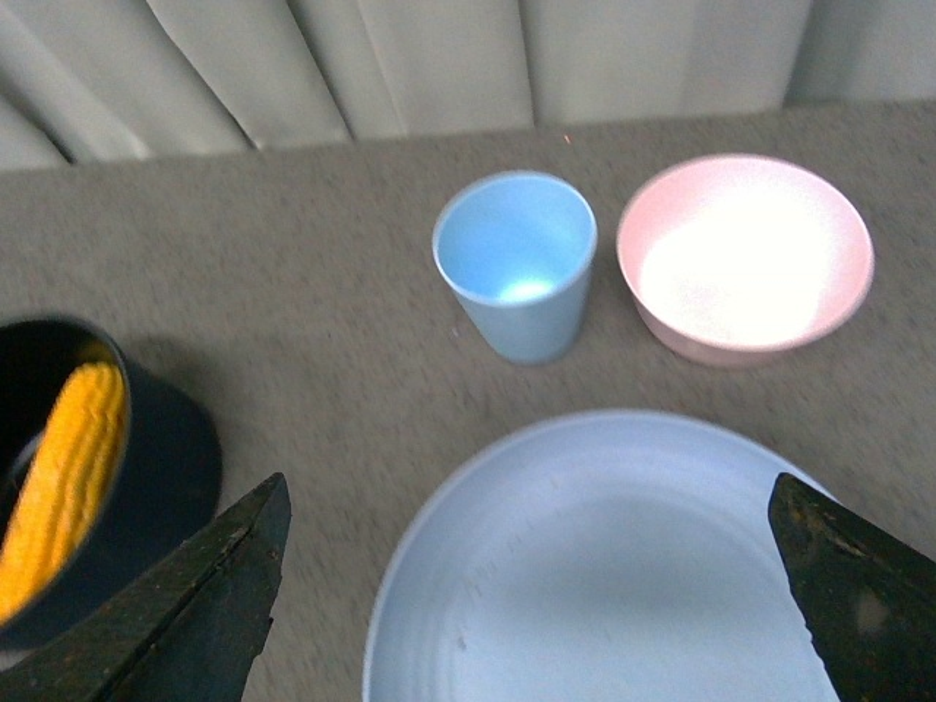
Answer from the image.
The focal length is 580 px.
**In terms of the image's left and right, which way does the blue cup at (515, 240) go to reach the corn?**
left

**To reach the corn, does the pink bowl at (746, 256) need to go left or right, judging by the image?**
left

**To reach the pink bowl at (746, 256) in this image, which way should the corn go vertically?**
up

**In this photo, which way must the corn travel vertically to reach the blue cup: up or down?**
up

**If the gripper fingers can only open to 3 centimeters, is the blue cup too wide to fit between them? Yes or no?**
Yes

